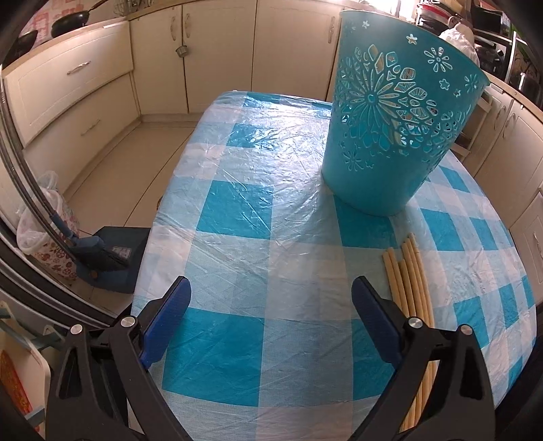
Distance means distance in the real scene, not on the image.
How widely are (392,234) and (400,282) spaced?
0.05 meters

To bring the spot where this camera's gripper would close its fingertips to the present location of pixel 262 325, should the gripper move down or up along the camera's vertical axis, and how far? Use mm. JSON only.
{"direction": "down", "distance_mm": 28}

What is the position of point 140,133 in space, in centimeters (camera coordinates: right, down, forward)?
(-79.7, -53.7, 102.7)

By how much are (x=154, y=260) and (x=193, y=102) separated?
1144 mm

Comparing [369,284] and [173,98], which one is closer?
[369,284]

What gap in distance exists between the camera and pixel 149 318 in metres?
0.07

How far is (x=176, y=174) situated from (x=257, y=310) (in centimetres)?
14.4

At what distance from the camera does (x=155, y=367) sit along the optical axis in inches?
3.38

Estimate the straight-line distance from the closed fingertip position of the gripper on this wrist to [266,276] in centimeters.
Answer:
0.5

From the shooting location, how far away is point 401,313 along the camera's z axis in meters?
0.07

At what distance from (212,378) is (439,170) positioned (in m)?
0.39

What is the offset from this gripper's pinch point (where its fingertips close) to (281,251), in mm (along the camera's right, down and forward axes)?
(8, -13, 17)

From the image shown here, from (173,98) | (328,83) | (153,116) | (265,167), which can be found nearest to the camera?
(265,167)

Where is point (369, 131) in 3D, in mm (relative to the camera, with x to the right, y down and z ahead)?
(69, -61, 124)

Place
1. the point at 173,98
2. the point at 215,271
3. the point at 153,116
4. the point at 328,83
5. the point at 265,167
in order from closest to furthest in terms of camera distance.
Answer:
the point at 215,271 < the point at 265,167 < the point at 328,83 < the point at 173,98 < the point at 153,116

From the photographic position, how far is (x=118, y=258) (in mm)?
386

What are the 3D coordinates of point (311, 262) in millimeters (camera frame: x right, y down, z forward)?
(29, 30, 143)

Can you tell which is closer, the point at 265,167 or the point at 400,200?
the point at 400,200

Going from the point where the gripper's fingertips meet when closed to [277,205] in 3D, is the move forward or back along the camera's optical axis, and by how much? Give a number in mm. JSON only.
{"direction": "forward", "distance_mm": 43}

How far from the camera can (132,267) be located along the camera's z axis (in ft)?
1.74

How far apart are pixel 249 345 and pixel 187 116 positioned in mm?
1265

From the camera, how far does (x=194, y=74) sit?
83.6 cm

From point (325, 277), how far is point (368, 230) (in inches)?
2.49

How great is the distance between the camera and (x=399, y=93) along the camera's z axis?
0.292ft

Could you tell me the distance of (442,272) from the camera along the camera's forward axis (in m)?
0.14

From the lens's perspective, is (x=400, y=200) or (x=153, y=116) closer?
(x=400, y=200)

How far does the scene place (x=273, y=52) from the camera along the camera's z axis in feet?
2.36
